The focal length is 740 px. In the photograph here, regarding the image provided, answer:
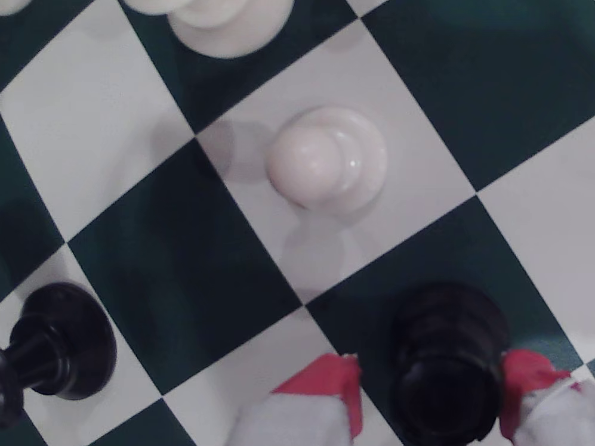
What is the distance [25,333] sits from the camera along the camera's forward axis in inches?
5.04

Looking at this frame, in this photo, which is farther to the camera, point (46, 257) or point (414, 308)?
point (46, 257)

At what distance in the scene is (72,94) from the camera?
5.46 inches

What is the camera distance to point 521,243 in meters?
0.12

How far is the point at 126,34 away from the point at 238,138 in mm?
32

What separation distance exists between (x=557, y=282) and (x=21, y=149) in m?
0.11

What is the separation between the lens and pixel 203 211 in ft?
0.44

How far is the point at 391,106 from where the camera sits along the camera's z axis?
0.409ft

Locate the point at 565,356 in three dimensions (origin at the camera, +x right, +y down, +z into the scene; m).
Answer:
(0.047, 0.024, 0.122)

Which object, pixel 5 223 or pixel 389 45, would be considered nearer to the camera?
pixel 389 45

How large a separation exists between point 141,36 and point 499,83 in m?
0.07

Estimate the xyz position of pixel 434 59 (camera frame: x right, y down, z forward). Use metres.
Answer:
(0.023, -0.028, 0.122)

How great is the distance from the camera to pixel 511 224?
0.12m

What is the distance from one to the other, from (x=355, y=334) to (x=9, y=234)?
0.255 feet

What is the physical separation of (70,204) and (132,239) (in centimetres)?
1.6

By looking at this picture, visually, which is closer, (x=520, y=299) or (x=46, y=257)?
(x=520, y=299)

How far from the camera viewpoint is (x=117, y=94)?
0.14 metres

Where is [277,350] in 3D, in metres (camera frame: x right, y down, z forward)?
(-0.004, 0.023, 0.134)

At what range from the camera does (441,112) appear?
123 mm

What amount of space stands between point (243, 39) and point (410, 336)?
5.7cm

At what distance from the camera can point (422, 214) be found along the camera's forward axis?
12.5 cm
